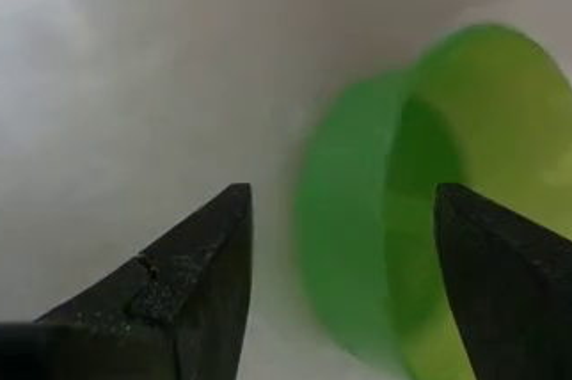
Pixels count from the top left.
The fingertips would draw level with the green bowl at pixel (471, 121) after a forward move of 10 cm.
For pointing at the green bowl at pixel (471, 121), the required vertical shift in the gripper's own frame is down.
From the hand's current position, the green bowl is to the right.
